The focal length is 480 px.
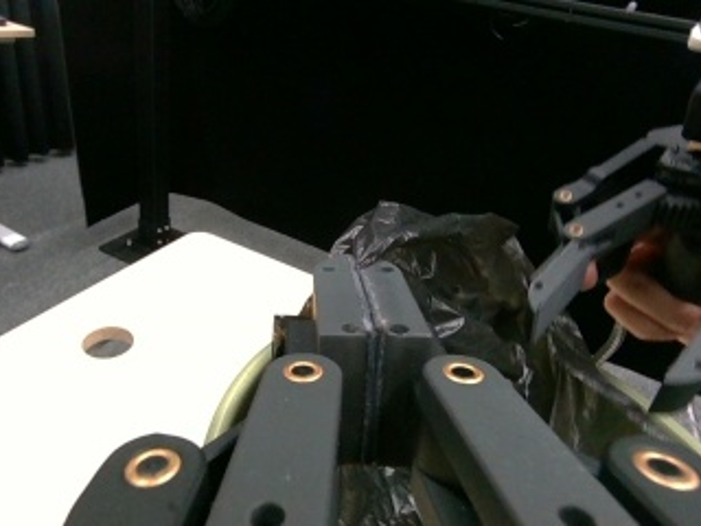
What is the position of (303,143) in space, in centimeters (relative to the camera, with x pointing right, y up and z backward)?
(-15.8, 39.2, -155.3)

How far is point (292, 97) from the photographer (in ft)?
4.920

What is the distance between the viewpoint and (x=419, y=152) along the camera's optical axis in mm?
1406

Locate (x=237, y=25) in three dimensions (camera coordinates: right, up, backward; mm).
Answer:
(-358, 751, -1472)

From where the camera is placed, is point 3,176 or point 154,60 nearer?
point 154,60

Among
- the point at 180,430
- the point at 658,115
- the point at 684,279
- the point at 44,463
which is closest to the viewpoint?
the point at 684,279

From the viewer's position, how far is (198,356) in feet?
1.557

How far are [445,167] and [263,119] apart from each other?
62.6cm

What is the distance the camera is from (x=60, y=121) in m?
2.320

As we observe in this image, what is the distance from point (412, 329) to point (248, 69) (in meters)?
1.609

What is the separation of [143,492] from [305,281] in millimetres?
580

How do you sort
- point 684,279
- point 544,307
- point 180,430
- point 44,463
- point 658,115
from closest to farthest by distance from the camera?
point 544,307, point 684,279, point 44,463, point 180,430, point 658,115

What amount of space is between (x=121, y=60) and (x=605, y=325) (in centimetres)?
160.1

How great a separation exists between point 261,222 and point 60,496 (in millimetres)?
1488

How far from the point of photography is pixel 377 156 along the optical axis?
1.466m

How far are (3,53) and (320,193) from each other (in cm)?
162.9

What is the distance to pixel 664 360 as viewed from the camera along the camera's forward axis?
1398 mm

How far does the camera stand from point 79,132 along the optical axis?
4.555 ft

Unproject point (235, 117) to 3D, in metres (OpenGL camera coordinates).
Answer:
(-0.400, 0.504, -1.615)

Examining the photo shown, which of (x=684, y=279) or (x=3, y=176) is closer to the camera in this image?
(x=684, y=279)

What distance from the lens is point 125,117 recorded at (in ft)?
4.888

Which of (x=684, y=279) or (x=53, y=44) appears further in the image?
(x=53, y=44)

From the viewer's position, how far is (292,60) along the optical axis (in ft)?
4.749
